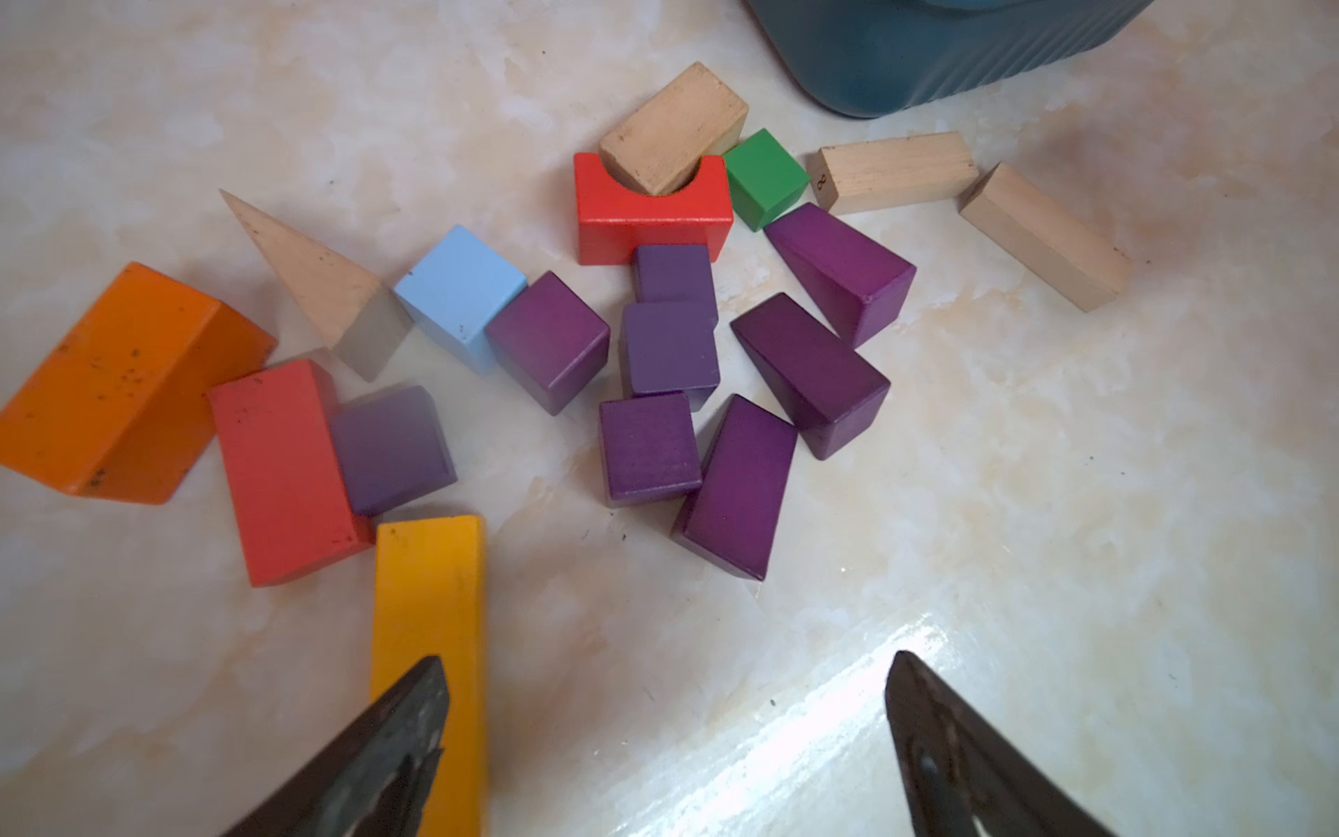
Splitting the picture with one vertical line so the yellow block located at (429, 553) and the long purple brick located at (853, 274) land on different sides, which side gets the long purple brick located at (853, 274): right or left? Answer in JSON. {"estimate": "right"}
Seen from the camera, is the motion left or right when the hand shifts sideways from where the long purple brick located at (853, 274) is to where the yellow block located at (429, 553) is? Answer in JSON. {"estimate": "left"}
To tow the teal storage bin located at (876, 56) closer to the centre of the photo, which side of it should the rope be tied to, left or right? Answer in JSON. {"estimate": "left"}
Would the teal storage bin located at (876, 56) appear on the left or right if this photo were shown unmirrored? Answer in JSON. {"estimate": "right"}
